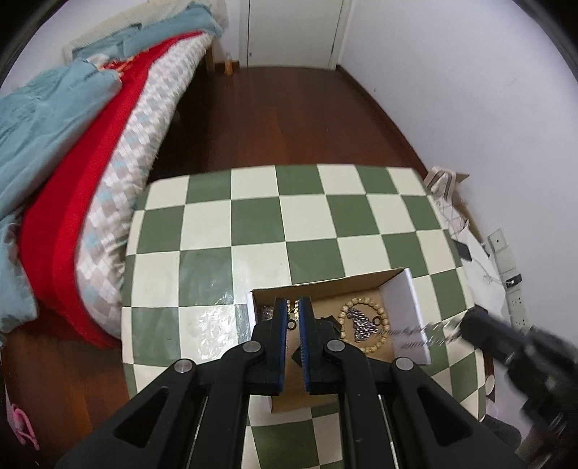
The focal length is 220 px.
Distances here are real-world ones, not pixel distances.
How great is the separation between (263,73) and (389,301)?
193.7cm

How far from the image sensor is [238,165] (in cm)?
91.2

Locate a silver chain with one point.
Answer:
(359, 324)

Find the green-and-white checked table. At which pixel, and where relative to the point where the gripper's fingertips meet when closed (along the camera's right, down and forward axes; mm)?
(260, 224), offset (-41, -63, 171)

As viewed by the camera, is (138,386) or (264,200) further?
(264,200)

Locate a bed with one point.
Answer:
(90, 152)

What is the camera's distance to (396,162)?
1.058 m

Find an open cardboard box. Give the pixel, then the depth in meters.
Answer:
(406, 310), 0.218 meters

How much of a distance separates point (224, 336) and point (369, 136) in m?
1.288

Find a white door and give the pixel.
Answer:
(292, 32)

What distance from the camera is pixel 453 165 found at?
75.8 cm

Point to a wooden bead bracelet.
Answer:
[379,314]

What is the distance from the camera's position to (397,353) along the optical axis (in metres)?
0.233

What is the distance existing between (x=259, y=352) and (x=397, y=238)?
305mm

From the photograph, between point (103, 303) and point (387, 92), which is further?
point (387, 92)

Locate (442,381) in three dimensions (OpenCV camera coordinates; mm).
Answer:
(223, 201, 222)

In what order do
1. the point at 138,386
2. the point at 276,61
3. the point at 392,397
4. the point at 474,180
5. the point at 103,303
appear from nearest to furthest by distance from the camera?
the point at 392,397 < the point at 138,386 < the point at 103,303 < the point at 474,180 < the point at 276,61

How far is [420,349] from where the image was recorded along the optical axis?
189mm

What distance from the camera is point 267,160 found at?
0.940 meters

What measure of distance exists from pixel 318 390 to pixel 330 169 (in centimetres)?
35.6

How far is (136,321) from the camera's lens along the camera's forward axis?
0.222 metres

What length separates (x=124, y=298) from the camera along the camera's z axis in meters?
0.232

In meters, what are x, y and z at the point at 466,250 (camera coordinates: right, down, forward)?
(0.629, 0.021, 0.612)
